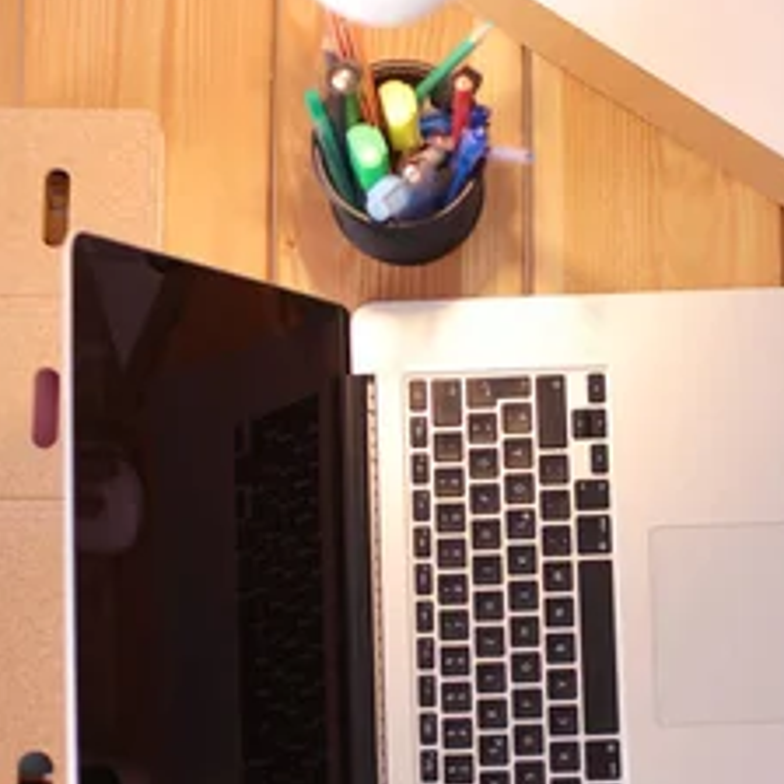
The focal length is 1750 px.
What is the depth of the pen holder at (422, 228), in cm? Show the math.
Edge pixels: (398, 60), (398, 267)
Real span parallel to the image plane ≈ 12.4 cm
Span in pixels = 267 − 60 = 207 px
Depth = focal length × real span / span in pixels = 1750 × 12.4 / 207 = 104.8 cm
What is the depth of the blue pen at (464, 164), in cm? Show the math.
Edge pixels: (486, 131), (446, 198)
Real span parallel to the image plane ≈ 4.6 cm
Span in pixels = √((486 − 446)² + (198 − 131)²) = 78 px
Depth = focal length × real span / span in pixels = 1750 × 4.6 / 78 = 103.2 cm
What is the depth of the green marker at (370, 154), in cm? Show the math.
Edge pixels: (357, 122), (377, 184)
Real span parallel to the image plane ≈ 3.7 cm
Span in pixels = √((377 − 357)² + (184 − 122)²) = 65 px
Depth = focal length × real span / span in pixels = 1750 × 3.7 / 65 = 99.6 cm
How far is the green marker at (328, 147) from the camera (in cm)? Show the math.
Edge pixels: (311, 88), (348, 205)
Real span parallel to the image plane ≈ 7.2 cm
Span in pixels = √((348 − 311)² + (205 − 88)²) = 123 px
Depth = focal length × real span / span in pixels = 1750 × 7.2 / 123 = 102.4 cm
